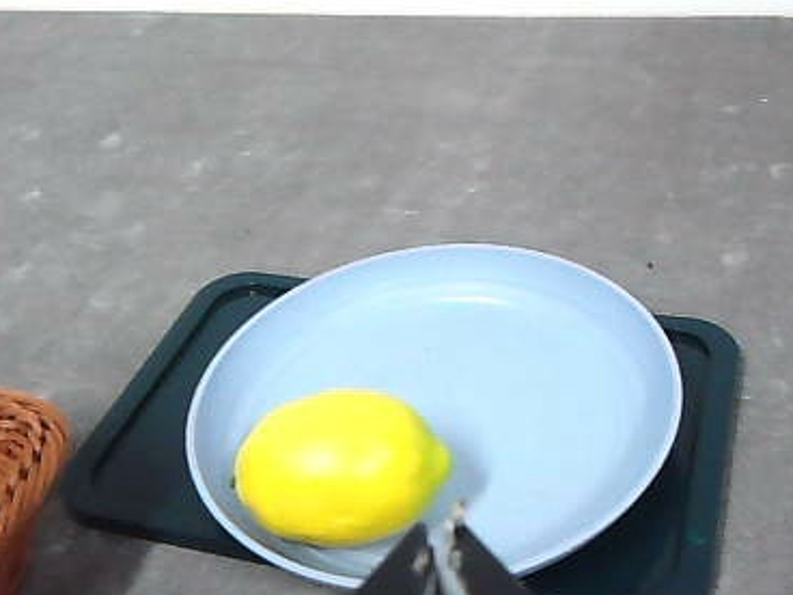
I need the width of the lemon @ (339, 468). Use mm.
78mm
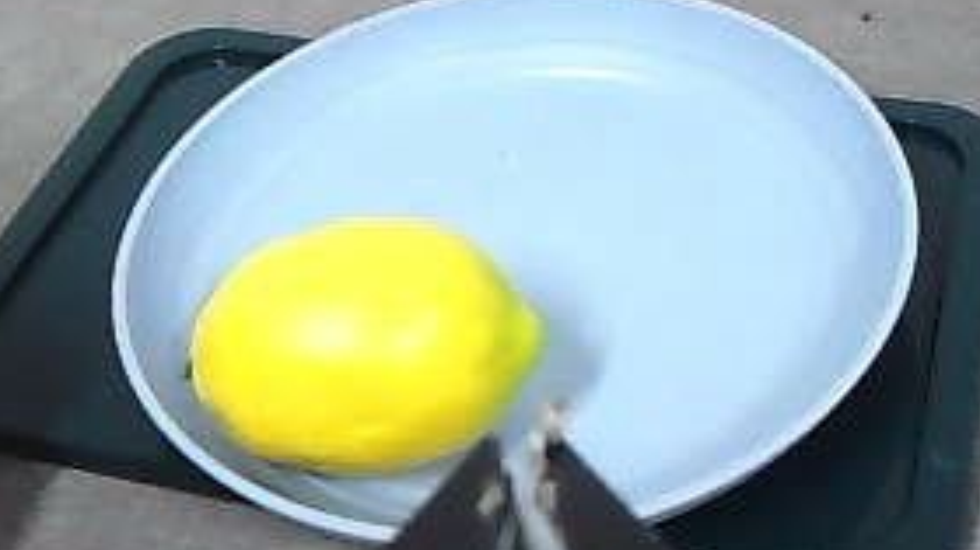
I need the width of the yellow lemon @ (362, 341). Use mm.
78mm
